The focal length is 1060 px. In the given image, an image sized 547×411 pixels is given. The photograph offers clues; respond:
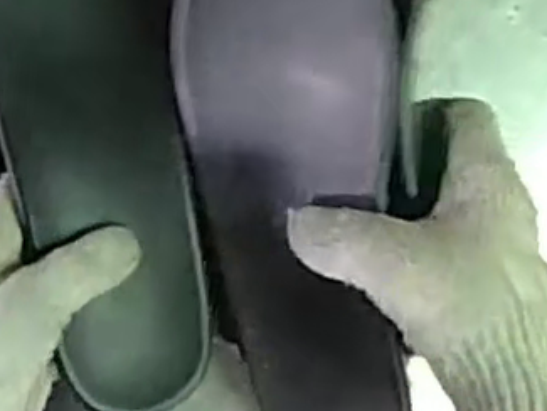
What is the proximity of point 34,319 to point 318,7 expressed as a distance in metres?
0.17

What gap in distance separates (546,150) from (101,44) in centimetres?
24.5

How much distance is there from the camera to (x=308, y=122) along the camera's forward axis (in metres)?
0.45

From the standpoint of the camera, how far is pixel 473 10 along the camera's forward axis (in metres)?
0.57

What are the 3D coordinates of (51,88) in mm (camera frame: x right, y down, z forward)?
(-100, -53, 470)

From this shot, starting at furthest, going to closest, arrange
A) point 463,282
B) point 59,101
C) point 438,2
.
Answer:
point 438,2 → point 59,101 → point 463,282

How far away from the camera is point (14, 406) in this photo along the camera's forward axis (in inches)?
17.41

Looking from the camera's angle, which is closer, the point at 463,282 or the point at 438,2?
the point at 463,282

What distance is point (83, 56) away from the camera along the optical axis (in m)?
0.47

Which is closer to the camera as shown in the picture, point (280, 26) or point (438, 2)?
point (280, 26)

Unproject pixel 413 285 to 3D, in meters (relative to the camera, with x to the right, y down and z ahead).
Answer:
(0.053, 0.031, 0.423)

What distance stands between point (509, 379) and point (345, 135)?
0.11 m

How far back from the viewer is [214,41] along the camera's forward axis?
17.59 inches

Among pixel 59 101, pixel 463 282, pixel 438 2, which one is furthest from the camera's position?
pixel 438 2

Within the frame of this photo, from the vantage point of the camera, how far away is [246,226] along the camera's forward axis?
1.560 feet

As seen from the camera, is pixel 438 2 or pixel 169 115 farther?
pixel 438 2

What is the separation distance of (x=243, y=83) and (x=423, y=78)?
14.8cm

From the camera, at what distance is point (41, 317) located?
437mm

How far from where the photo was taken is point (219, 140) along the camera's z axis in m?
0.47

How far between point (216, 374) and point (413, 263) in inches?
6.87

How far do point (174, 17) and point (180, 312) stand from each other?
134mm

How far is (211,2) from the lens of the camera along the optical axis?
0.44 meters

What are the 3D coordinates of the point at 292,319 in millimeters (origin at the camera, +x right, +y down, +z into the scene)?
(7, 51, 483)
